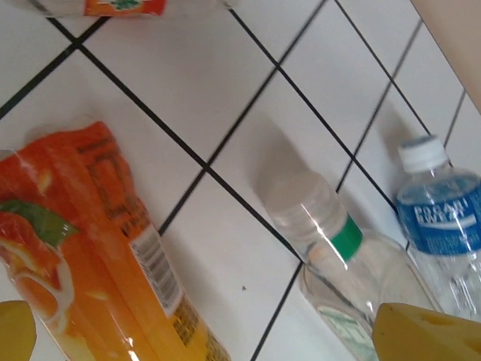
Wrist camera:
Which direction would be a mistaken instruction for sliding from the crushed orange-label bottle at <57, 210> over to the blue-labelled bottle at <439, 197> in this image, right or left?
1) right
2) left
2

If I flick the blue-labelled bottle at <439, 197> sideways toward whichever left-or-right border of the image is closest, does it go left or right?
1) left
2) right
2

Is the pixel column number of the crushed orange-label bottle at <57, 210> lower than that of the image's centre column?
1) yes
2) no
1

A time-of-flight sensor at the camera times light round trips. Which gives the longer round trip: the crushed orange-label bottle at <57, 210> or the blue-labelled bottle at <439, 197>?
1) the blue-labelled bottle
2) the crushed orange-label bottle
1

